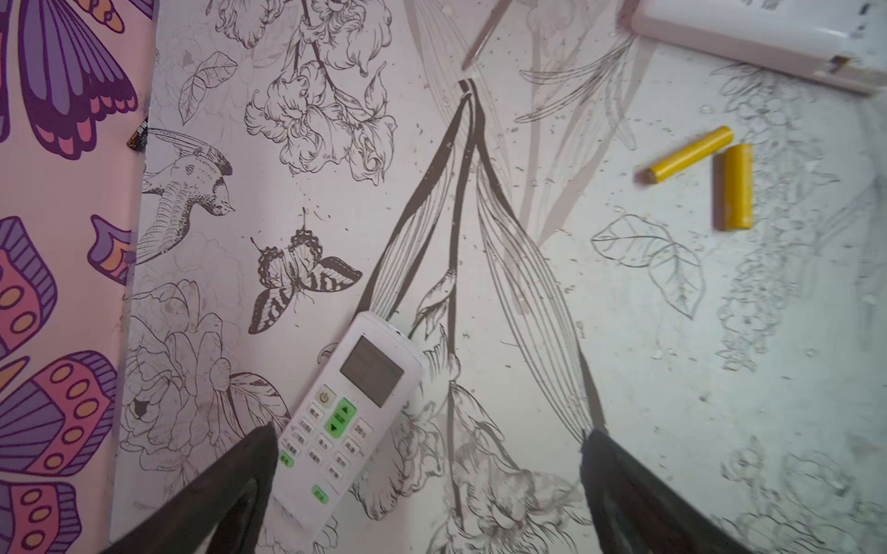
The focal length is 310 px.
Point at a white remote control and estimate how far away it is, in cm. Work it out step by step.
Pixel: (374, 372)
Endpoints: (283, 506), (399, 332)
Apparent span = sqrt((399 - 283)**2 + (506 - 332)**2) = 209 px
Physical span ~ 12.9 cm
Distance from the camera = focal length * physical span / apparent span = 310 * 12.9 / 209 = 19.1 cm
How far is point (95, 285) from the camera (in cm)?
26.8
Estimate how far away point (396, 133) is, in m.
0.221
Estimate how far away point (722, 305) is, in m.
0.171
